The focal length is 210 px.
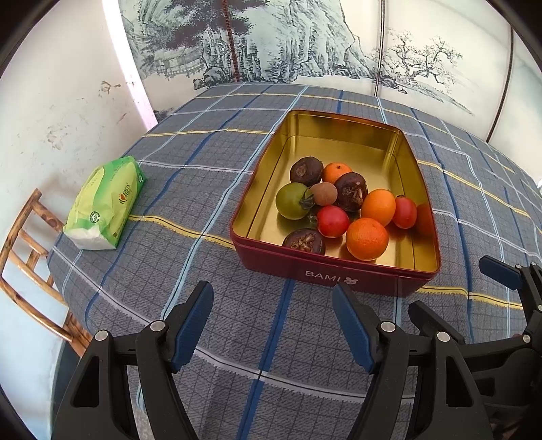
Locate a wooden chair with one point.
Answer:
[27, 271]

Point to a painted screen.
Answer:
(288,41)

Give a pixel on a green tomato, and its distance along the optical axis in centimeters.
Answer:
[293,200], 19.5 centimeters

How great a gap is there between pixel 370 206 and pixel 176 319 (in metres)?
0.186

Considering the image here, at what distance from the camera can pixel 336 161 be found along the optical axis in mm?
272

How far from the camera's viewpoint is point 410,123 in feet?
1.155

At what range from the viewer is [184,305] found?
8.3cm

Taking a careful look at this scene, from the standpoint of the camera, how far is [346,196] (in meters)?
0.196

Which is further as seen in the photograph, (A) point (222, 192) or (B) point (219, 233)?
(A) point (222, 192)

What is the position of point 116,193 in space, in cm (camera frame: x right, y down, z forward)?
(-20.2, -4.6, 21.4)

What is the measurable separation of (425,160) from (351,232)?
24.8 cm

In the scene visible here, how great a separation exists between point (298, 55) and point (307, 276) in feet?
2.275

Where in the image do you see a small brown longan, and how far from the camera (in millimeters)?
[324,194], 191 millimeters

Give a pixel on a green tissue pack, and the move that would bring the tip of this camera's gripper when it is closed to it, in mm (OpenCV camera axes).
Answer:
(105,203), offset (-210, -67, 69)

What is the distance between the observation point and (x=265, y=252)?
0.497 ft

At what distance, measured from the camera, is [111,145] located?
70.0cm

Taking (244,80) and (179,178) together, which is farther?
(244,80)

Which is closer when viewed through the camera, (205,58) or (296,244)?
(296,244)

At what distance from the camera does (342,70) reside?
19.86 inches

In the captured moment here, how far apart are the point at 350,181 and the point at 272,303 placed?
0.139 metres

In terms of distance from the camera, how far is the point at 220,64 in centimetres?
57.0

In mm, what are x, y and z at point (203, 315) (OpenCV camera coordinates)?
(-33, 42, 90)
